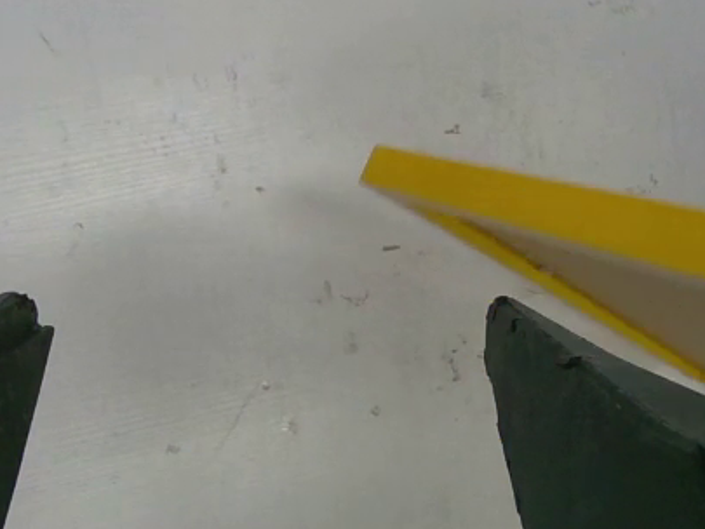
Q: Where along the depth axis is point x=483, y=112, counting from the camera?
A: 52.6 cm
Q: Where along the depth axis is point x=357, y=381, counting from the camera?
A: 51.5 cm
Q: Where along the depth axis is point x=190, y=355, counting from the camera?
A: 48.2 cm
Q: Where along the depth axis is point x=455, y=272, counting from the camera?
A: 52.8 cm
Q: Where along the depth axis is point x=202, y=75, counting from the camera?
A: 47.2 cm
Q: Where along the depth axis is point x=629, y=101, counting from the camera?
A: 55.7 cm
